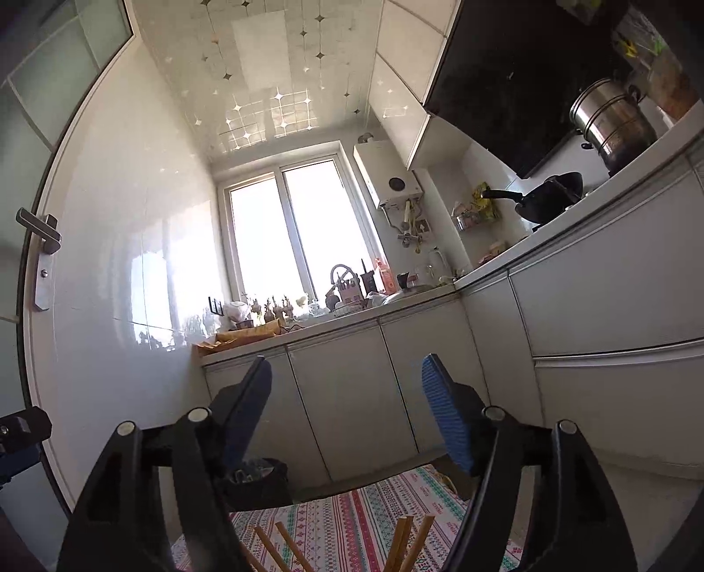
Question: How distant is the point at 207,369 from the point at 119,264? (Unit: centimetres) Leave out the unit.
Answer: 60.9

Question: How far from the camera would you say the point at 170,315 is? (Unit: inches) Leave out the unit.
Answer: 36.4

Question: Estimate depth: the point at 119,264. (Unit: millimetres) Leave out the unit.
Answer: 638

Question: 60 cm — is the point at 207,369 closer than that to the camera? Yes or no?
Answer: no

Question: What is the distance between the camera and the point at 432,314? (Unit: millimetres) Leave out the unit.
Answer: 1164

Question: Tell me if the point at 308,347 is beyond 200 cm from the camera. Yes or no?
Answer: no

